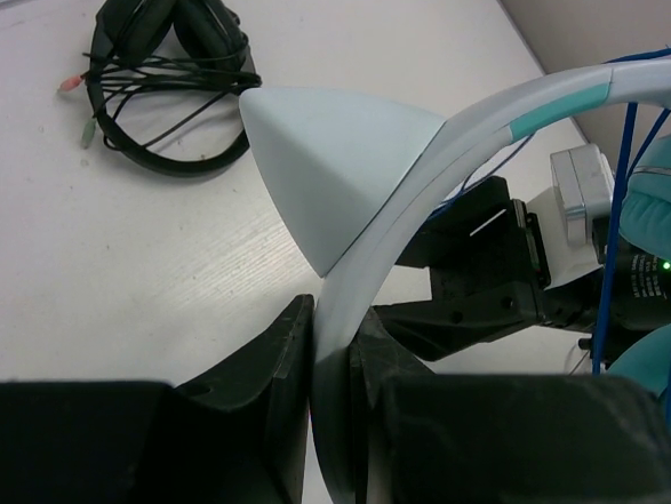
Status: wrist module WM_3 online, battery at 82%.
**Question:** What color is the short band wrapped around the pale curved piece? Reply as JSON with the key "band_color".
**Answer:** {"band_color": "teal"}

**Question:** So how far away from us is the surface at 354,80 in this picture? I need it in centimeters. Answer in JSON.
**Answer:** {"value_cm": 55.2}

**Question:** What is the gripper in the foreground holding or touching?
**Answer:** Its black fingers are closed around a pale, curved band.

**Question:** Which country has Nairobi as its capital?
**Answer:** Kenya

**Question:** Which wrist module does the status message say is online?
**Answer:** WM_3

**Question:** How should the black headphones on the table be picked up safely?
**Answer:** Lift them gently by the headband and keep the loose cable from snagging.

